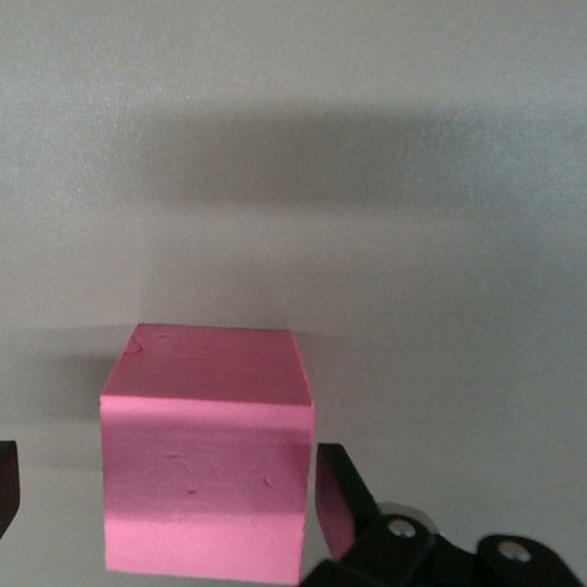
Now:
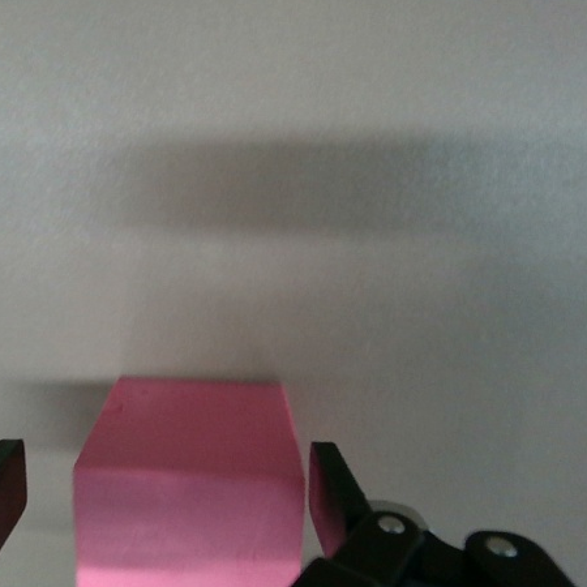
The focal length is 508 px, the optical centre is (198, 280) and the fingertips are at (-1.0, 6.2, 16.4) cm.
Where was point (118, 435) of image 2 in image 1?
[139, 372]
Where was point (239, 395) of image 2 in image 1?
[251, 341]
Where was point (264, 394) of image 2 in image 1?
[275, 339]
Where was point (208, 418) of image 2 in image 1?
[222, 359]
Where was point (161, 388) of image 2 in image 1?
[178, 333]
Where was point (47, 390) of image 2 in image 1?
[66, 345]
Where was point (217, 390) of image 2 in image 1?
[230, 337]
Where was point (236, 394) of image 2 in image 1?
[249, 340]
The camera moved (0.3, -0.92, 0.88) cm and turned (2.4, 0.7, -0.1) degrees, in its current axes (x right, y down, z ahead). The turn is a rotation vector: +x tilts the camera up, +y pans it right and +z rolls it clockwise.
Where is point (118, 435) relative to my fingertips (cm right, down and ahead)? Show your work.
Same point in image 1: (139, 372)
Lens distortion: small
With the camera's turn undone = (139, 372) rotated by (-2.4, -0.7, 0.1) degrees = (132, 394)
Disparity in y = 394 − 435 = -41 px
Pixels from centre = 394 − 280 = 114 px
Depth = (focal length × move down − pixels from centre × move ahead) ÷ disparity = (508 × (-0.92) − 114 × 0.88) ÷ (-41) = (-467.36 − 100.32) ÷ (-41) = -567.68 ÷ (-41) = 13.8 cm
Right of the camera = (x − centre x) × depth ÷ focal length = (118 − 198) × 13.8 ÷ 508 = -2.2 cm
Down from the camera = (y − centre y) × depth ÷ focal length = (435 − 280) × 13.8 ÷ 508 = 4.2 cm
Offset = (right, down, depth) − fingertips = (-2.2, 4.2, 13.8) − (-1.0, 6.2, 16.4) = (-1.2, -2.0, -2.6) cm
Between the fingers? no
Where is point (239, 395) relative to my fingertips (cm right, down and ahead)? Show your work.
Same point in image 1: (251, 341)
Lens distortion: small
With the camera's turn undone = (251, 341) rotated by (-2.4, -0.7, 0.1) degrees = (245, 363)
Disparity in y = 363 − 395 = -32 px
Pixels from centre = 363 − 280 = 83 px
Depth = (focal length × move down − pixels from centre × move ahead) ÷ disparity = (508 × (-0.92) − 83 × 0.88) ÷ (-32) = (-467.36 − 73.04) ÷ (-32) = -540.4 ÷ (-32) = 16.9 cm
Right of the camera = (x − centre x) × depth ÷ focal length = (239 − 198) × 16.9 ÷ 508 = 1.4 cm
Down from the camera = (y − centre y) × depth ÷ focal length = (395 − 280) × 16.9 ÷ 508 = 3.8 cm
Offset = (right, down, depth) − fingertips = (1.4, 3.8, 16.9) − (-1.0, 6.2, 16.4) = (2.4, -2.4, 0.5) cm
Between the fingers? no
